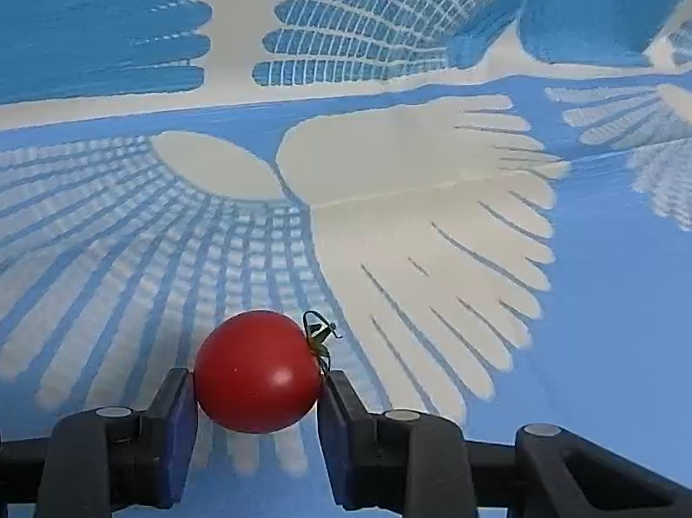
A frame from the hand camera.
Prompt: Not the length, the width: how wide is the red cherry tomato?
Response: 29 mm

